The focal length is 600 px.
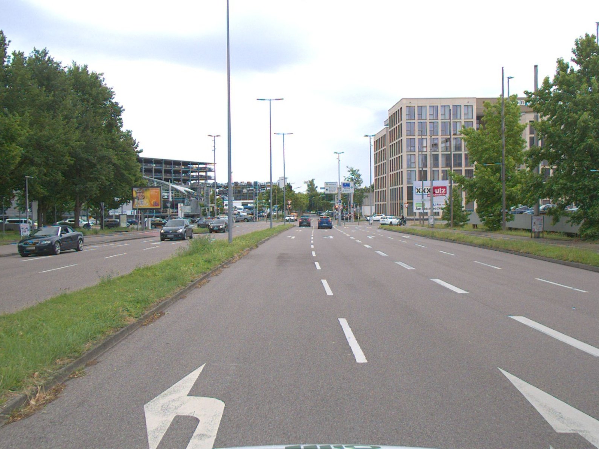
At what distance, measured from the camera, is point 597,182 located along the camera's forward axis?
30.8 metres

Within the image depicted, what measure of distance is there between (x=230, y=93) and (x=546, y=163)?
17.2m

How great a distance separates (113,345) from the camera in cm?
704

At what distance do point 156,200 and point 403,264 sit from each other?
60987 millimetres

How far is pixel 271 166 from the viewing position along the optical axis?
192 ft

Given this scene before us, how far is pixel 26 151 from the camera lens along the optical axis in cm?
4837

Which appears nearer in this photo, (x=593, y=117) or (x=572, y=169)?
(x=593, y=117)

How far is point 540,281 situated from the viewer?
49.3 feet

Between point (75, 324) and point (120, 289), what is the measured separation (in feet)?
11.7

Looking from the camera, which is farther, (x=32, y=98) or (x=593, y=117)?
(x=32, y=98)

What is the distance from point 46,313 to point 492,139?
45362 millimetres

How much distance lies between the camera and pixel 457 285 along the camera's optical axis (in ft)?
44.8

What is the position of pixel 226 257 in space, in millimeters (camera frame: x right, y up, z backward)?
(-2401, -1027, -19788)

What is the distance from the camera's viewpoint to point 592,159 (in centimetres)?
3099

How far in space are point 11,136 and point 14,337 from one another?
131 feet

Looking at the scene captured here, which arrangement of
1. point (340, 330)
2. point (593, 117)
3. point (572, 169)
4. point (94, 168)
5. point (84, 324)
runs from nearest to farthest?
point (84, 324)
point (340, 330)
point (593, 117)
point (572, 169)
point (94, 168)

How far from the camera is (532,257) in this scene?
22.3 m

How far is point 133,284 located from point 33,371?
6.24 meters

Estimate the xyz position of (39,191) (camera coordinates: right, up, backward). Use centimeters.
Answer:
(-2272, 276, -5296)

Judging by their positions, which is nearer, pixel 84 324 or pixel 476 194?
pixel 84 324

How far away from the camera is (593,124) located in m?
29.9

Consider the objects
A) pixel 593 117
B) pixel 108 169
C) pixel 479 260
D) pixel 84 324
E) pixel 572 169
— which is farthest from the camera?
pixel 108 169

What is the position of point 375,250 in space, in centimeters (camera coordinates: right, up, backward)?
(334, -109, -2662)
